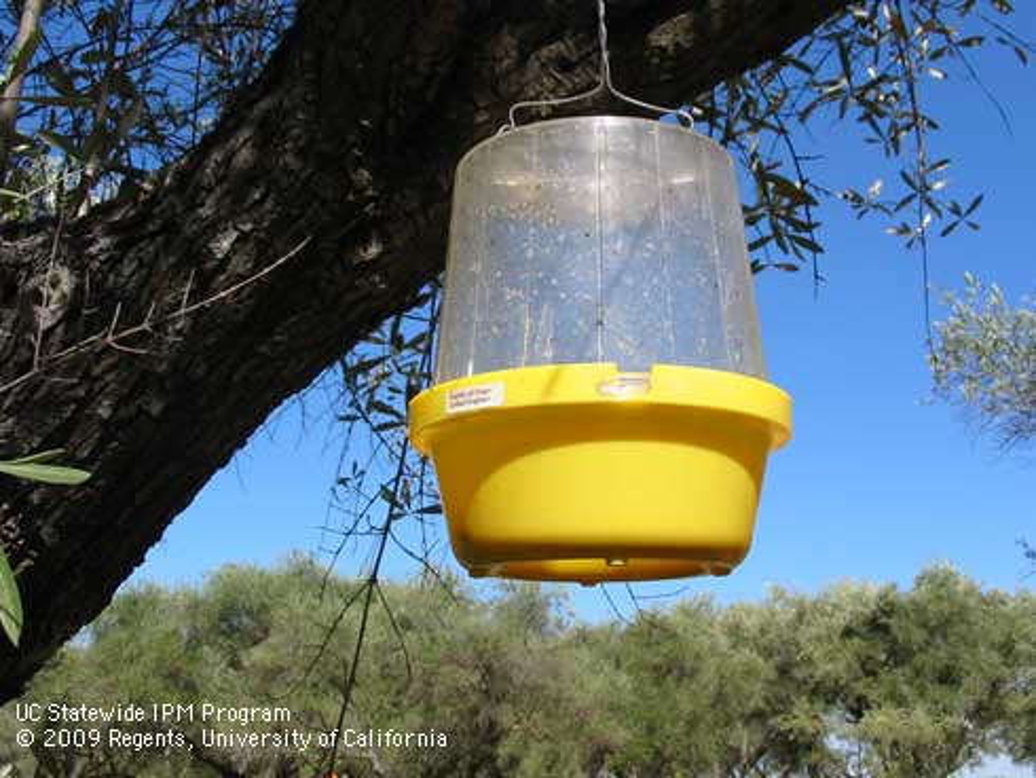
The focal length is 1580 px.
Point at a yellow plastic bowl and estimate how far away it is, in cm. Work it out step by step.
Position in the image: (601, 470)
Endpoints: (436, 470), (762, 466)
Span in pixels = sqrt((762 - 436)^2 + (470 - 466)^2) = 326 px
Physical span: about 14.5 cm
Depth = focal length * physical span / span in pixels = 1580 * 14.5 / 326 = 70.3 cm
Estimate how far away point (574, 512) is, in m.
0.693
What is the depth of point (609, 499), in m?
0.691
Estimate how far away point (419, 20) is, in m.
0.878
